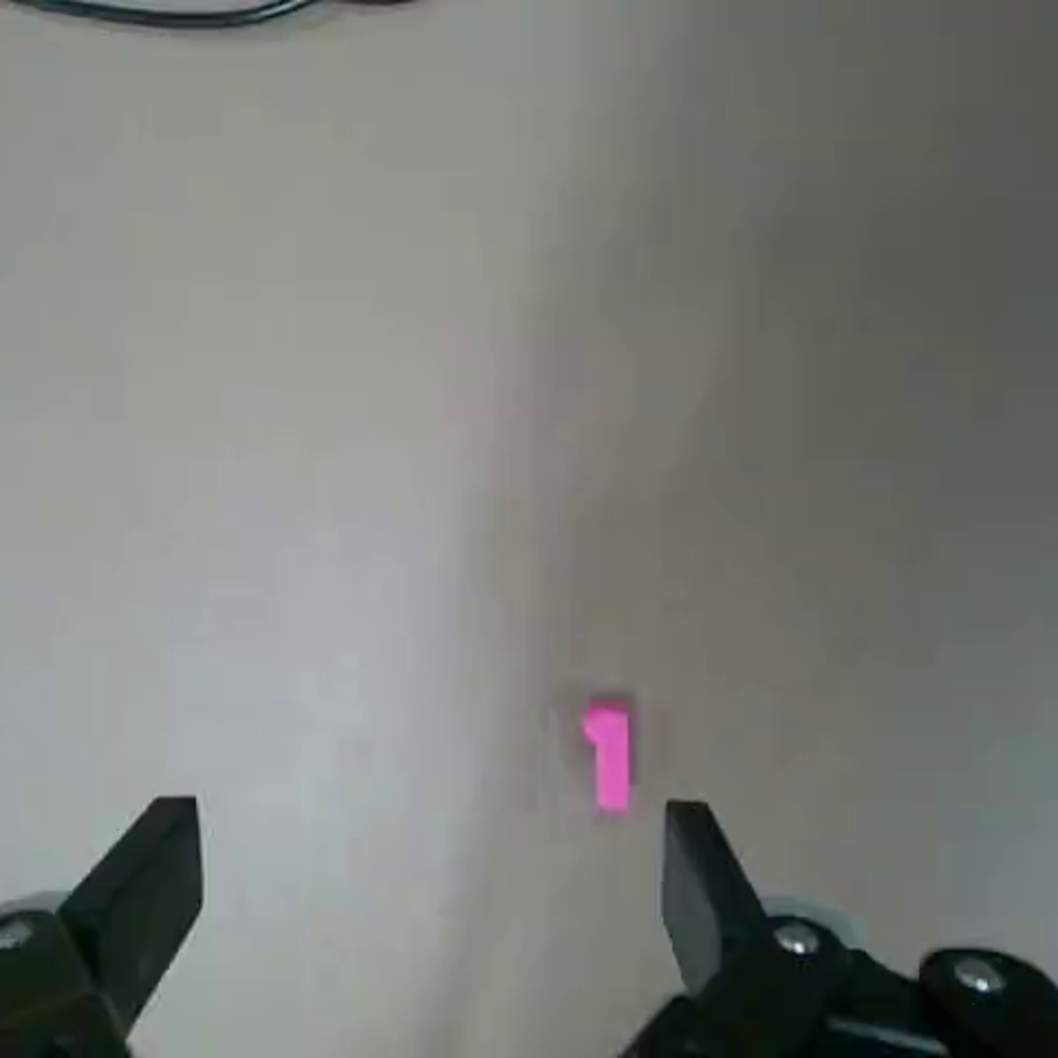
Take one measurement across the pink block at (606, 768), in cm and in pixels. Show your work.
Physical span: about 4.1 cm
Edge pixels: (605, 699), (608, 811)
Span in the image = sqrt((608 - 605)^2 + (811 - 699)^2) = 112 px
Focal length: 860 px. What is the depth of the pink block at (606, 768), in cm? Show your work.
Distance from the camera = focal length * physical span / span in the image = 860 * 4.1 / 112 = 31.5 cm
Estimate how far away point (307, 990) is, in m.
0.342
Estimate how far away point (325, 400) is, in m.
0.317
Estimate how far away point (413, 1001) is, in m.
0.339
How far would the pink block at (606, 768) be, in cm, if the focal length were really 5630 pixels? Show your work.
Distance from the camera = focal length * physical span / span in the image = 5630 * 4.1 / 112 = 206.1 cm
